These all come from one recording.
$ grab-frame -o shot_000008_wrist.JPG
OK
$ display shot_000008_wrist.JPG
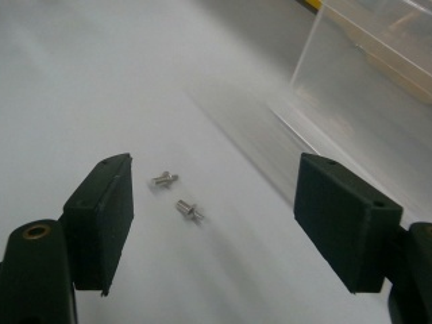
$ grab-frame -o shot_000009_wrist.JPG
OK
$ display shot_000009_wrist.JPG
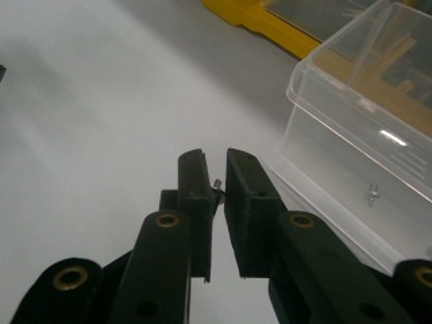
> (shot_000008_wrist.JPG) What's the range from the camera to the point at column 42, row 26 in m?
0.224
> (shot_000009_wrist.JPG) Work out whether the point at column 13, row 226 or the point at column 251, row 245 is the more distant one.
point at column 13, row 226
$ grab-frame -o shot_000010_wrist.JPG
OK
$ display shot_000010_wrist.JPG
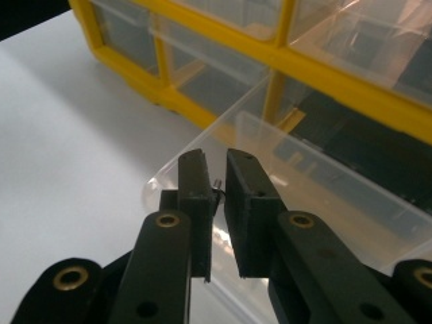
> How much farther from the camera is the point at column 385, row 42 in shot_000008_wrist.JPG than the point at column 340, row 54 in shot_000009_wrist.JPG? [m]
0.050
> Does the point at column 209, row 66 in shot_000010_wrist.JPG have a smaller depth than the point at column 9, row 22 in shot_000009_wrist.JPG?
yes
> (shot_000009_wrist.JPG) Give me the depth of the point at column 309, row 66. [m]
0.130
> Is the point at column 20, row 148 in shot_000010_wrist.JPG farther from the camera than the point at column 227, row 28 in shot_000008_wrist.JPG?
yes
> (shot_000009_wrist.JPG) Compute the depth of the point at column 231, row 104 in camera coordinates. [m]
0.251
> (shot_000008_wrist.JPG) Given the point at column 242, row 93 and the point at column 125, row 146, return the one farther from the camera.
point at column 242, row 93
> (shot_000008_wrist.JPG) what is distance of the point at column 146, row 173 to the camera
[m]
0.173
